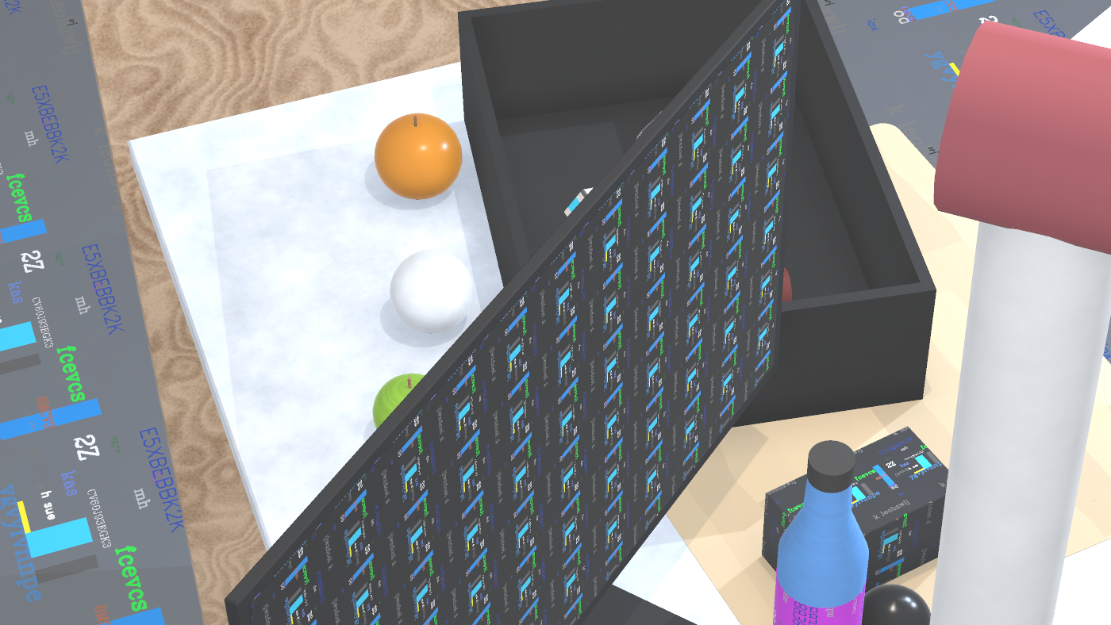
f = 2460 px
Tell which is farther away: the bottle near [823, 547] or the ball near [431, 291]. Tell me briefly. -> The ball.
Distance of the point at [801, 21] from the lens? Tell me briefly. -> I'd say 2.10 m.
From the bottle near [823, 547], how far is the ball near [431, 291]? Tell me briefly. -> Around 0.46 m, point to point.
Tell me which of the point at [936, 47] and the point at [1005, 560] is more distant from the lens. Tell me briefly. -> The point at [936, 47] is deeper.
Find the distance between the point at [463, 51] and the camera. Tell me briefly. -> Roughly 2.08 m from the viewpoint.
